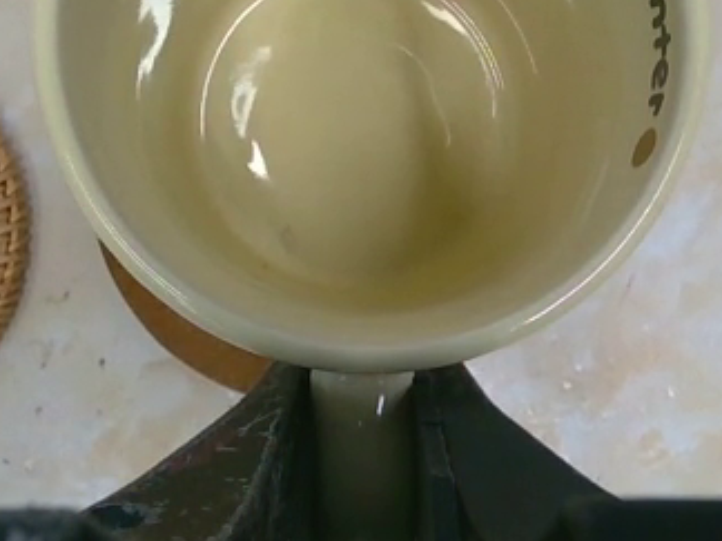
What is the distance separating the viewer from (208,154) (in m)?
0.134

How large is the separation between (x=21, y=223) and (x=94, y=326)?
0.030 meters

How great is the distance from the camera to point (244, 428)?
101 millimetres

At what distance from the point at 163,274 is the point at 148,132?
0.032 m

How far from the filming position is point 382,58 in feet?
0.449

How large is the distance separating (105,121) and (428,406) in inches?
2.13

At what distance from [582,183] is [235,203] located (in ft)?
0.172

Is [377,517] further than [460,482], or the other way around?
[377,517]

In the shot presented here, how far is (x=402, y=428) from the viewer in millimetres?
117

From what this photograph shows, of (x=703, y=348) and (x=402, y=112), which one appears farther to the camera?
(x=703, y=348)

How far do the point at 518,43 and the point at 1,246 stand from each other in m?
0.136

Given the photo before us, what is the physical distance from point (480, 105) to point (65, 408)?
0.128 m

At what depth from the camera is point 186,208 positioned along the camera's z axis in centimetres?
12.6

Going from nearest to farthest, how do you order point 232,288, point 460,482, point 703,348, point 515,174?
point 460,482 → point 232,288 → point 515,174 → point 703,348

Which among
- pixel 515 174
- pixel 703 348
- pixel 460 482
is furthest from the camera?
pixel 703 348

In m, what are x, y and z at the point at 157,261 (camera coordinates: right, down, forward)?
(-0.023, -0.001, 0.100)

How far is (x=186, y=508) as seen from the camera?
78 millimetres

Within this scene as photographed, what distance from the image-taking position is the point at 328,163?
13.6cm

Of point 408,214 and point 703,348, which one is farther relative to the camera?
point 703,348

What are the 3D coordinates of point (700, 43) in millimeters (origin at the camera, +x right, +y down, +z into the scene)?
(40, -27, 101)

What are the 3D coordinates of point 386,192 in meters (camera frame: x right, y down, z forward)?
(0.004, -0.012, 0.136)

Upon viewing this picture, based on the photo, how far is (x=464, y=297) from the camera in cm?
11.4

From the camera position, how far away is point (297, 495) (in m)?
0.084
